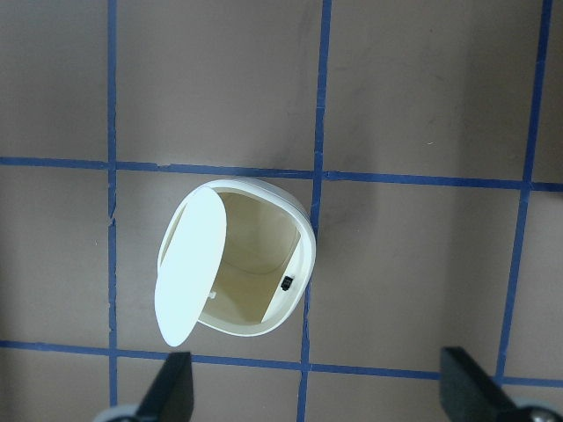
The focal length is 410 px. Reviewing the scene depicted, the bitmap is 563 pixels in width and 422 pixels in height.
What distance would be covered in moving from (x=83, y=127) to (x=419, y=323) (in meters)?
0.464

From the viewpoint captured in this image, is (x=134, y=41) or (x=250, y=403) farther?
(x=250, y=403)

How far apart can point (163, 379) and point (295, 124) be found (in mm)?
375

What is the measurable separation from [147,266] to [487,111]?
17.20 inches

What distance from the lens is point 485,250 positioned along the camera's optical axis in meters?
0.475

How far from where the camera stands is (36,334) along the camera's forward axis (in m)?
0.523

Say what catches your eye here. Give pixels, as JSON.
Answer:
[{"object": "lid", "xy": [190, 272]}]

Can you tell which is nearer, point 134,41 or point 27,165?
point 134,41

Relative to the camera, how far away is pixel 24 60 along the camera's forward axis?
0.467 metres

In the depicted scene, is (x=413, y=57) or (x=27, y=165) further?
(x=27, y=165)

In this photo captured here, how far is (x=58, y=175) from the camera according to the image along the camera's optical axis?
48.8 centimetres

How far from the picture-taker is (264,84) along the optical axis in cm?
46.0

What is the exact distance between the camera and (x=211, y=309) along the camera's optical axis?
0.377m

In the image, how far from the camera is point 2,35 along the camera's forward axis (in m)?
0.464

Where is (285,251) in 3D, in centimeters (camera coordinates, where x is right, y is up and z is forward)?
(-0.2, -5.1, 48.2)

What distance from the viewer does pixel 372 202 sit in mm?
474

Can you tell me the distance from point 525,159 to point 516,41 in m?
0.129

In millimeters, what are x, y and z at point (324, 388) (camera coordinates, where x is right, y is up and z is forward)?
(47, -226, 511)
